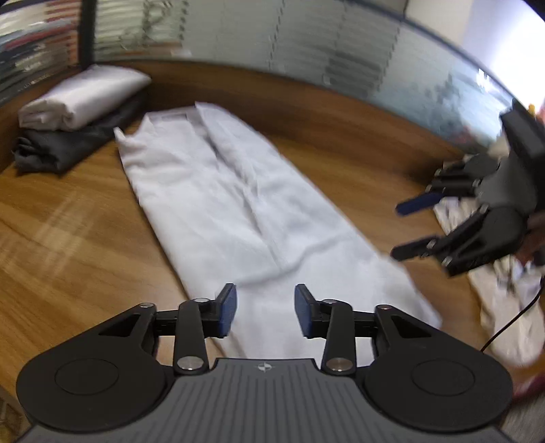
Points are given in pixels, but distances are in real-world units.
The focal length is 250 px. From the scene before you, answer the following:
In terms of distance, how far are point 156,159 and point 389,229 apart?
0.38m

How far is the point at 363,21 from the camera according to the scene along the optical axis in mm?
332

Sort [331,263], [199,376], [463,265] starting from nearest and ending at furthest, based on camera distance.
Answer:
[199,376] < [463,265] < [331,263]

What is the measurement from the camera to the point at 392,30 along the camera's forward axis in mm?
328

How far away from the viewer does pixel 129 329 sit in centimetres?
8.0

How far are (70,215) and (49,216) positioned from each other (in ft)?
0.13

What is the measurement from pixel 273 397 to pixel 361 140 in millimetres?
539

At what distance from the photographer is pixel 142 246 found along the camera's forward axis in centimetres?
28.1

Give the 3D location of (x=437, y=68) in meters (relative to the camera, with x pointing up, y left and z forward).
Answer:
(0.323, -0.343, 0.352)

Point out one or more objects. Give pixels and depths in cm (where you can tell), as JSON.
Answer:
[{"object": "blinds", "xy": [306, 47], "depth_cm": 39.4}, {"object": "crumpled pale fabric", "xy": [520, 339]}, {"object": "dark folded cloth", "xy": [67, 143], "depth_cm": 32.1}]

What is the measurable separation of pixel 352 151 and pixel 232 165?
0.29 m

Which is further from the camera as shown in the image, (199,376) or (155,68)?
(155,68)

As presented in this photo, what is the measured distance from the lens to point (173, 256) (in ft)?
0.83

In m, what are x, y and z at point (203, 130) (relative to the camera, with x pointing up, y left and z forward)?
(0.167, 0.108, 0.404)

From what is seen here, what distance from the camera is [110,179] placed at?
1.136 feet

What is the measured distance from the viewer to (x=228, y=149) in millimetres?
386

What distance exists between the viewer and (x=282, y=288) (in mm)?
258

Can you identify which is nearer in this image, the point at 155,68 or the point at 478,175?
the point at 478,175
